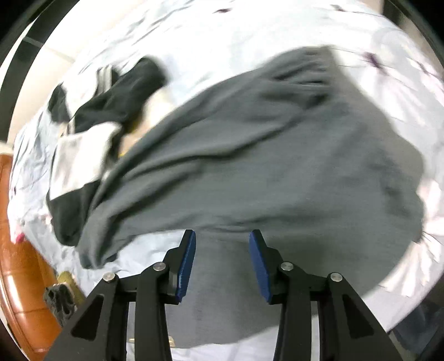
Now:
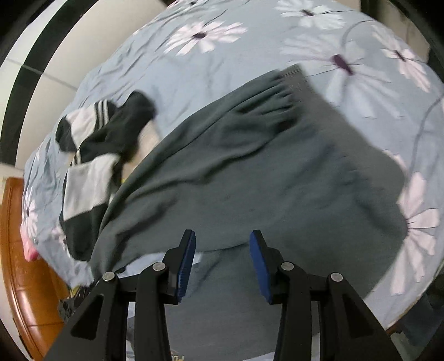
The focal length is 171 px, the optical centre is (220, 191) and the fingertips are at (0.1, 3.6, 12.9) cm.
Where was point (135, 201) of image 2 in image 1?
[134, 179]
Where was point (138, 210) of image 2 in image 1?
[137, 189]
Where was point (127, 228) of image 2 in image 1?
[122, 209]
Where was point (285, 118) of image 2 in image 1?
[319, 92]
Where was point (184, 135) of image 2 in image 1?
[204, 105]
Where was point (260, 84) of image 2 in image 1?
[296, 55]
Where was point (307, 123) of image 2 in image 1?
[342, 101]
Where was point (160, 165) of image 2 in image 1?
[170, 138]
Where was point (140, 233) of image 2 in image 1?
[136, 215]
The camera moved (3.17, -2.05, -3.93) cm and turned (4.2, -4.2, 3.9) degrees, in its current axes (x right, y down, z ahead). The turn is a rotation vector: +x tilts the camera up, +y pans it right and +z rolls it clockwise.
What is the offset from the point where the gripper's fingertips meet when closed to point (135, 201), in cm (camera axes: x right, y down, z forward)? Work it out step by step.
Match in image 1: (134, 179)
Lens distortion: too large to triangulate
Estimated depth ~ 27.0 cm
Right of the camera ~ -14.8 cm
Down from the camera ~ 1.8 cm
Offset = (right, down, depth) - fingertips = (-14.8, 1.8, 27.0) - (0.1, 3.6, 12.9) = (-14.9, -1.8, 14.1) cm
Between the fingers? no
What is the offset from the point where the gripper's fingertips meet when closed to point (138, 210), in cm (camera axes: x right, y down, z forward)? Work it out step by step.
Match in image 1: (137, 189)
Lens distortion: too large to triangulate
Estimated depth ~ 26.5 cm
Right of the camera ~ -14.0 cm
Down from the camera ~ 3.2 cm
Offset = (right, down, depth) - fingertips = (-14.0, 3.2, 26.5) - (0.1, 3.6, 12.9) = (-14.1, -0.4, 13.6) cm
Between the fingers? no
